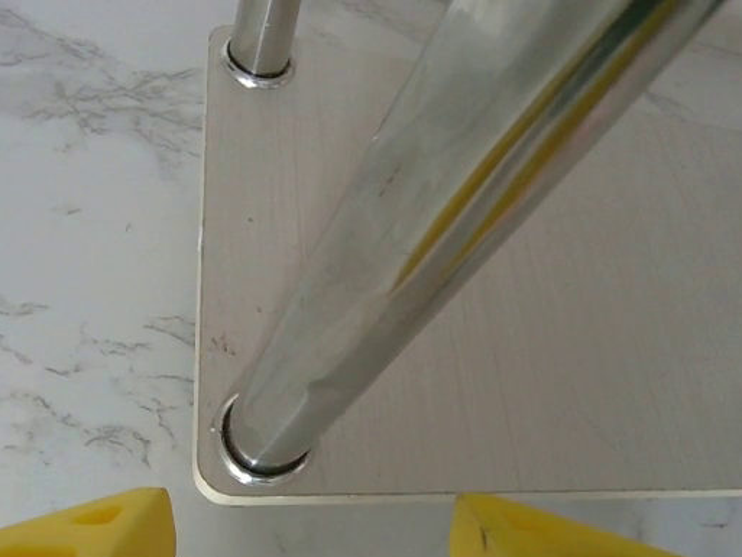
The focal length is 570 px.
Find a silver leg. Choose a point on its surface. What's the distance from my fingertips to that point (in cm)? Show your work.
Where the fingertips would meet: at (314, 521), depth: about 9.5 cm
Silver leg: at (431, 191), depth: about 6.1 cm
Forward = object depth - fingertip depth = 6.1 - 9.5 = -3.4 cm
Right of the fingertips: about 1.2 cm
Down from the fingertips: about -4.6 cm
Distance = sqrt(forward^2 + right^2 + down^2) = sqrt((-3.4)^2 + 1.2^2 + (-4.6)^2) = 5.8 cm
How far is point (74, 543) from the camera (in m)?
0.07
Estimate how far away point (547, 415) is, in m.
0.20
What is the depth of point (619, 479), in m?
0.20
